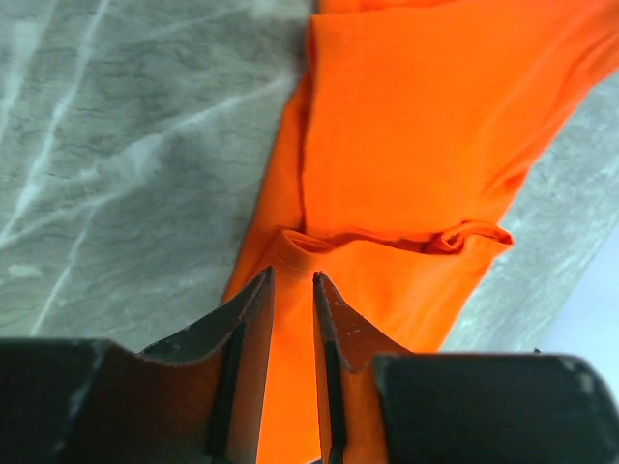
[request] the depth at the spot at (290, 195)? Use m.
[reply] 0.169
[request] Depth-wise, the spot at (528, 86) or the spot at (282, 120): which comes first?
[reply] spot at (282, 120)
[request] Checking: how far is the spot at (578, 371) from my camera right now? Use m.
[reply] 0.032
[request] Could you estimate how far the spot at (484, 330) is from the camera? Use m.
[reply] 0.447
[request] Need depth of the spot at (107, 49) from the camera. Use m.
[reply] 0.112
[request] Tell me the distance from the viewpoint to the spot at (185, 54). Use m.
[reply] 0.124
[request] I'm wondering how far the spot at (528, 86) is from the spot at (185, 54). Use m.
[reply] 0.189
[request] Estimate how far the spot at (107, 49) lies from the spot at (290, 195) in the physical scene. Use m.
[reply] 0.086
